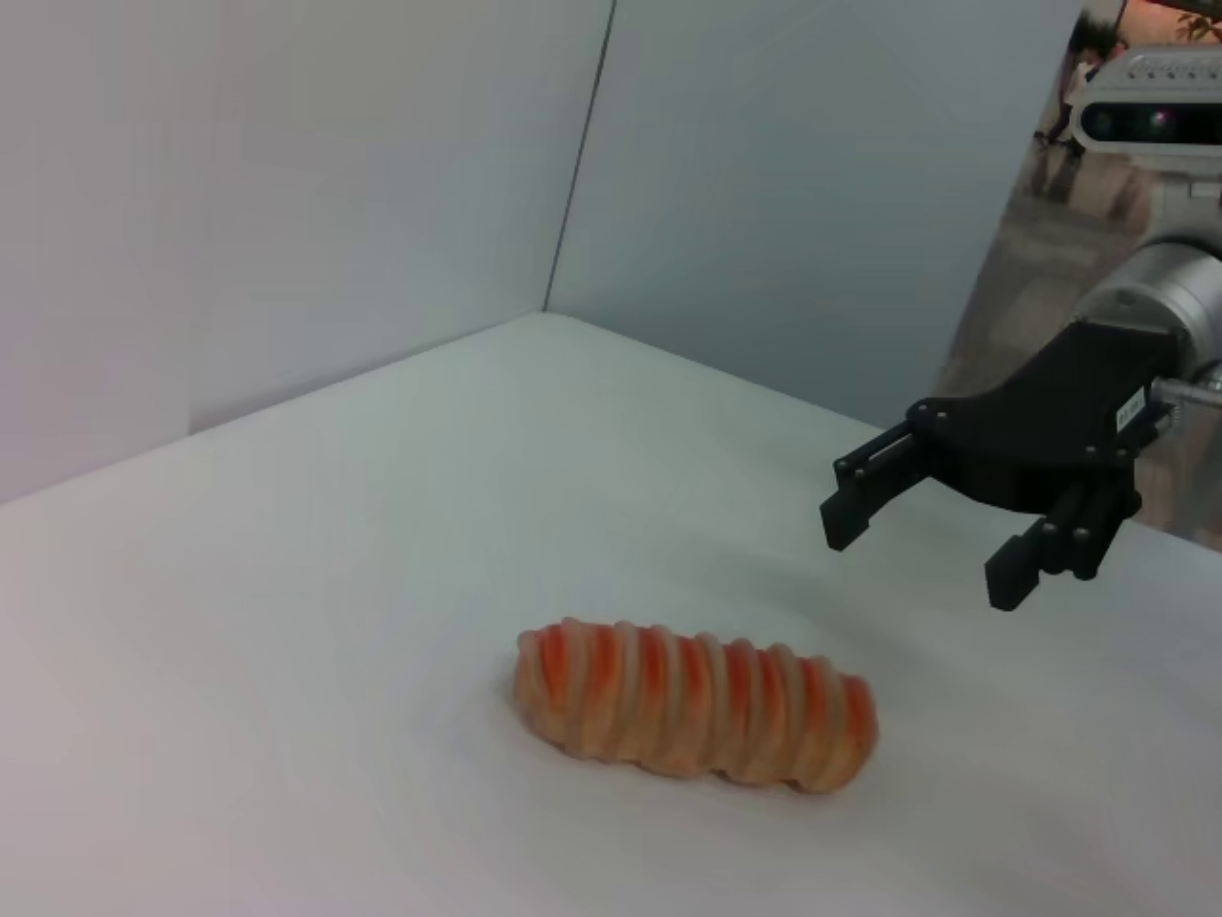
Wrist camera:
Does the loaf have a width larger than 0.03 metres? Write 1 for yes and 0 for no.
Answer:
1
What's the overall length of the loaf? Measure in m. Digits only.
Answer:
0.133
